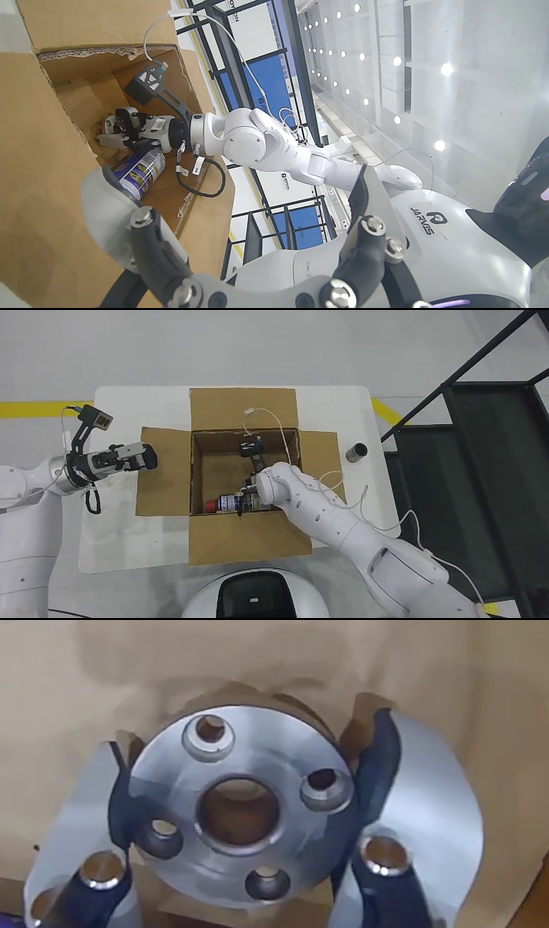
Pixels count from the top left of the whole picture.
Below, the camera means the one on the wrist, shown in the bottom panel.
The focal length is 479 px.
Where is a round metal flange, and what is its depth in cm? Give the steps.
Location: (239, 813)
Edge pixels: (140, 814), (353, 795)
Apparent span = sqrt((353 - 140)^2 + (814 - 795)^2) = 214 px
Physical span ≈ 4.7 cm
Distance = focal length * physical span / apparent span = 479 * 4.7 / 214 = 10.5 cm
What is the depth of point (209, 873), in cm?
11.5
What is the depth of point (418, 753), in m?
0.086
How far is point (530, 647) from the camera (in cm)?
11.6
